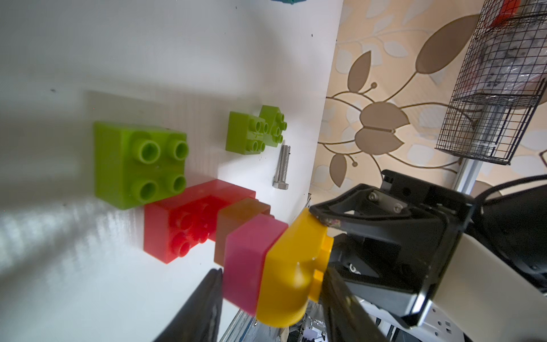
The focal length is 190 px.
> Does nudging the red brick at [174, 228] on its right side, as the camera sees it, move it farther or closer, relative to the curved yellow brick at [293, 266]?
Farther.
> Along the image's horizontal, which way should someone push the curved yellow brick at [293, 266] to move it toward the red brick at [174, 228], left or right?
Left.
